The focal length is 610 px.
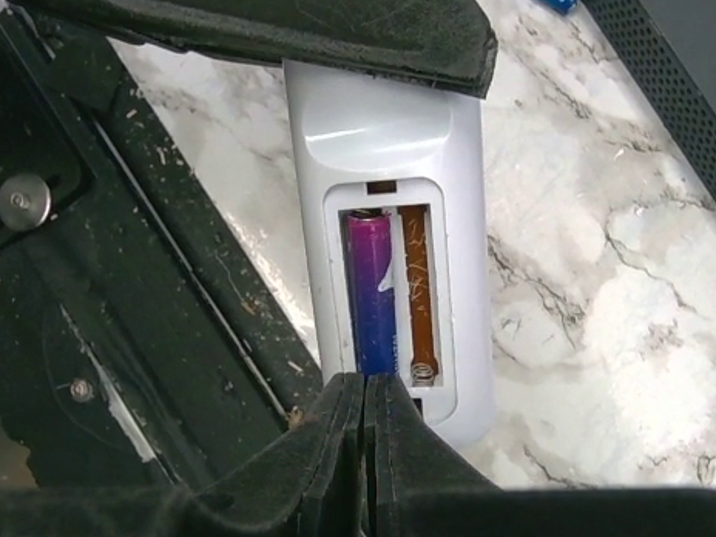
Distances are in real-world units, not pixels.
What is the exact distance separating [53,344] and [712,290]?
321 mm

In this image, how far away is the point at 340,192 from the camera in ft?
0.46

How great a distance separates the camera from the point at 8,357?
1.043ft

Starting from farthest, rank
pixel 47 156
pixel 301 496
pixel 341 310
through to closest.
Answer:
pixel 47 156, pixel 341 310, pixel 301 496

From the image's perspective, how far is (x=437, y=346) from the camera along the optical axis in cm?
14.7

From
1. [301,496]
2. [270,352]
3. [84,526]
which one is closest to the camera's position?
[84,526]

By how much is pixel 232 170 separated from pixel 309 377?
110 mm

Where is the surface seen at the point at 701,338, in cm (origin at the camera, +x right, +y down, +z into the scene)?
(15.6, 3.2, 26.4)

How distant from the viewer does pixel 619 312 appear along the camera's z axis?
0.890 ft

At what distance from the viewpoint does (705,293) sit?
26.5 cm

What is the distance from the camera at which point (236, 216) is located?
306 millimetres

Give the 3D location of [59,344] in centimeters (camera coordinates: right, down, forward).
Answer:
(-15.2, 3.9, 31.4)

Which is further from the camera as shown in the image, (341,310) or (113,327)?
(113,327)

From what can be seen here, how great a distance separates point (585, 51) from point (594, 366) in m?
0.15

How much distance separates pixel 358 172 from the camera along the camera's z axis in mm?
136

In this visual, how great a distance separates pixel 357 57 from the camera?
0.393ft

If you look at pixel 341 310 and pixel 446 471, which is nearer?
pixel 446 471

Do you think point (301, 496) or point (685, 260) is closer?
point (301, 496)

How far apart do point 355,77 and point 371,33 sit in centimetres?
1.4

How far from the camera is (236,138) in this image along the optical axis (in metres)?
0.31

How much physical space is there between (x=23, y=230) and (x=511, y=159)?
249 mm

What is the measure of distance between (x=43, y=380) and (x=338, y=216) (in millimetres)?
243

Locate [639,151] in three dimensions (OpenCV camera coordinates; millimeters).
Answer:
(131, -54, 277)
